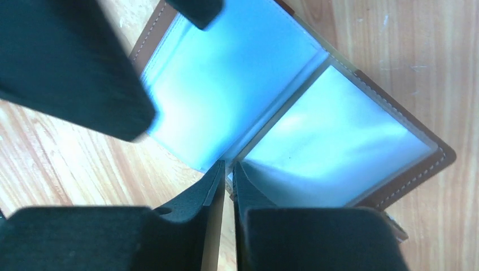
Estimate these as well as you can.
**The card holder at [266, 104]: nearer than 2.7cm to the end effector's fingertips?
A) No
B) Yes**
A

